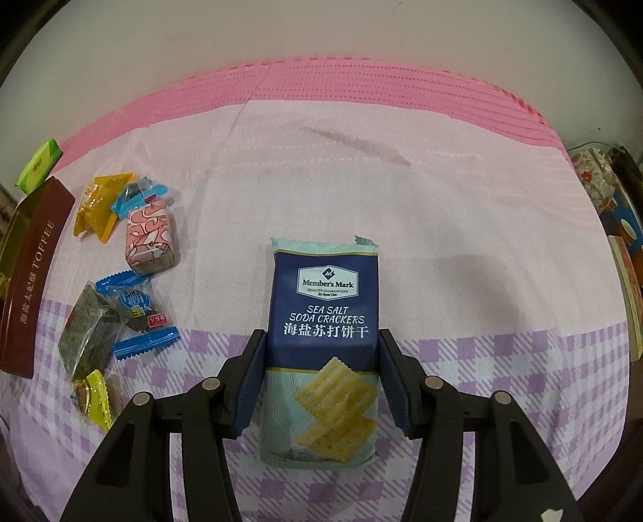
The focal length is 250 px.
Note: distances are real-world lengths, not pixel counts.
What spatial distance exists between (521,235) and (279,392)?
203 mm

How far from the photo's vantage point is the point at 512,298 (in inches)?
5.00

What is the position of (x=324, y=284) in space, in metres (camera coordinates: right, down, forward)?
(0.002, 0.005, 0.116)

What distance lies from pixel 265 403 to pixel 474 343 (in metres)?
0.116

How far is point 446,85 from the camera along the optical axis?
24.5 centimetres

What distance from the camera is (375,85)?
23.9 cm

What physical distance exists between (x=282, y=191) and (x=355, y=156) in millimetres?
67

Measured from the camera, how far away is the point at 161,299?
0.136 m

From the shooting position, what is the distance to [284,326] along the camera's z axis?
0.107m

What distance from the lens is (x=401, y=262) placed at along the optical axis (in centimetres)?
14.2

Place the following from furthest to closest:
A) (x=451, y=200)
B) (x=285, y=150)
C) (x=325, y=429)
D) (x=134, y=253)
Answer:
(x=285, y=150), (x=451, y=200), (x=134, y=253), (x=325, y=429)

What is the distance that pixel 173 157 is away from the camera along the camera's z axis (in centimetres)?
19.4

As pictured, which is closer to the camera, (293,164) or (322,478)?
(322,478)

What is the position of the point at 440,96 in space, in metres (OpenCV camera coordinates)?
(0.158, -0.230, 0.234)

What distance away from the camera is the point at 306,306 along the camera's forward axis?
0.364 ft

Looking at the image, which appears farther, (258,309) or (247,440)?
(258,309)

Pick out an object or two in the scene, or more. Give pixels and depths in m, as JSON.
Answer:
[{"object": "blue-edged seaweed pack", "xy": [137, 313], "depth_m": 0.116}]

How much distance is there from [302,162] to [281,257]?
0.097 metres
